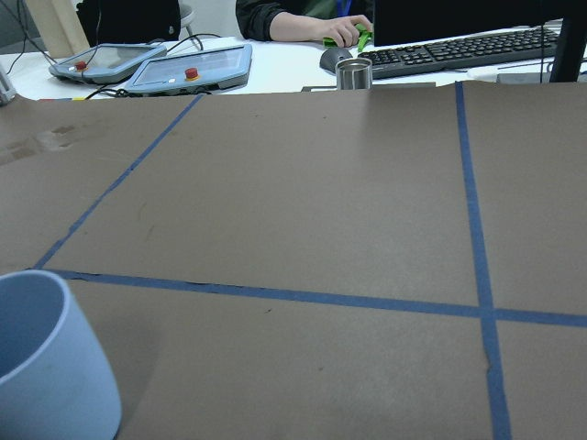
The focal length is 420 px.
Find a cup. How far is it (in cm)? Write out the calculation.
Pixel: (353, 71)
Endpoints: (336, 73), (371, 73)
Size in the image = 371 - 336 = 35 px
Real size ≈ 5.6 cm
Depth = focal length · real size / size in the image = 420 · 5.6 / 35 = 67.2 cm
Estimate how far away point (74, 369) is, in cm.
21.7
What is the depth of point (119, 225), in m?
0.446
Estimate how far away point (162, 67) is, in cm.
108.1
